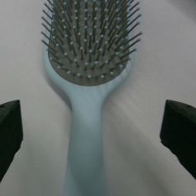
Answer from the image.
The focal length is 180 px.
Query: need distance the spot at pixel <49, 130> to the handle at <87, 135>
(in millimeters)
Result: 35 millimeters
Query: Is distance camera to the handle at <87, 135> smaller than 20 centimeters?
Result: Yep
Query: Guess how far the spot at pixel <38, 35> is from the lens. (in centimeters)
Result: 15.5 centimeters
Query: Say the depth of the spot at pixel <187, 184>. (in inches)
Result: 5.1 inches
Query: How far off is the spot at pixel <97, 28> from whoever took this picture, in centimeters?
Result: 13.3 centimeters
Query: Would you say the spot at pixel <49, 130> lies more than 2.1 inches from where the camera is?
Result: Yep
